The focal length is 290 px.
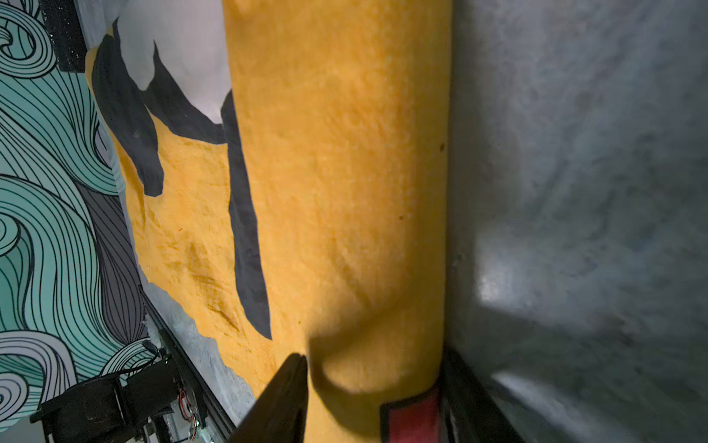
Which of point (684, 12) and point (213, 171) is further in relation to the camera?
point (213, 171)

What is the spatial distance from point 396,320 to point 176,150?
17.7cm

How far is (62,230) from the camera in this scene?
613mm

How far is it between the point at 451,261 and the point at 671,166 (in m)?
0.05

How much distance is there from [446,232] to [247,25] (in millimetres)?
84

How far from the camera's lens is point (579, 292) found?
6.5 centimetres

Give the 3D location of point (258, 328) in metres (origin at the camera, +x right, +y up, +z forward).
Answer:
(-0.054, -0.056, 0.169)

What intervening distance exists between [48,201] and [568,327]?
84.5cm

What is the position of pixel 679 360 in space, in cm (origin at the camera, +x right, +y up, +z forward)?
(6.4, -2.6, 5.6)

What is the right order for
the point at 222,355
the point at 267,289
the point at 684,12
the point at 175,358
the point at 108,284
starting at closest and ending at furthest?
1. the point at 684,12
2. the point at 267,289
3. the point at 222,355
4. the point at 175,358
5. the point at 108,284

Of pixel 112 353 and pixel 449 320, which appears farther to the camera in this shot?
pixel 112 353

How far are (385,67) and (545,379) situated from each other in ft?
0.27

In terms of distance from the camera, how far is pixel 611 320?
0.06m

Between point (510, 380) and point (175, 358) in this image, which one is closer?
point (510, 380)

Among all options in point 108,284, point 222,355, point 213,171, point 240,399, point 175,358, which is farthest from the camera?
point 108,284

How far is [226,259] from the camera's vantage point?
0.18 m

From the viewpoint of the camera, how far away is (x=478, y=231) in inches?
3.02

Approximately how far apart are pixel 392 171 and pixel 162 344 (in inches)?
25.13

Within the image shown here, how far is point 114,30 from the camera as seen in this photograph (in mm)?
218

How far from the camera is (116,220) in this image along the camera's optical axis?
2.194 feet

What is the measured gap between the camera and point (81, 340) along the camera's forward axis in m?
0.66

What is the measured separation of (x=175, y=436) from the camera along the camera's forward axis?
19.02 inches

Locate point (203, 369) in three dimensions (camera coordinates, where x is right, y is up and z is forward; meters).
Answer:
(-0.197, -0.179, 0.392)
